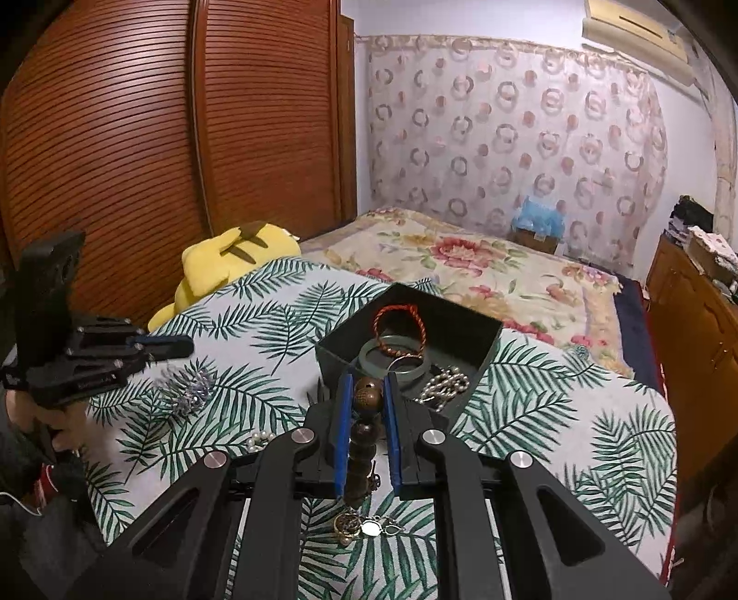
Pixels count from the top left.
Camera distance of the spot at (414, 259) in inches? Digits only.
43.5
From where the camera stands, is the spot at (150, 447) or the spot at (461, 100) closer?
spot at (150, 447)
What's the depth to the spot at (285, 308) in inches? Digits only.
15.0
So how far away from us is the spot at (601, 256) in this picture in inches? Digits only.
57.9
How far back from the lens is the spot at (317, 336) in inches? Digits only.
13.1
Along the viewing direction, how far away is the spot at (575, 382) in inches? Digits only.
9.7
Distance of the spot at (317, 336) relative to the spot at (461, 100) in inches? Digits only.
80.4
